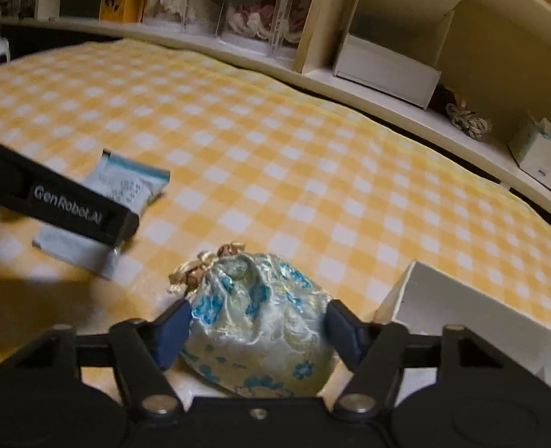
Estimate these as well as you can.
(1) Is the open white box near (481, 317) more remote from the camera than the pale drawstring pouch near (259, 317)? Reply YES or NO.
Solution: YES.
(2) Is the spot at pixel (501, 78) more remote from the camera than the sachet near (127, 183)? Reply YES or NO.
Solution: YES.
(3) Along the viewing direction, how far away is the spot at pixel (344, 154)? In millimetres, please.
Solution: I'd estimate 352 mm.
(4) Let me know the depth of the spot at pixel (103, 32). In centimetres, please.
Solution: It's about 54.2 cm away.
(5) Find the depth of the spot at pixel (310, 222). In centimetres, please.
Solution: That's 26.6 cm.
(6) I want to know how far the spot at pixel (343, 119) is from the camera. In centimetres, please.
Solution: 41.2 cm or so.
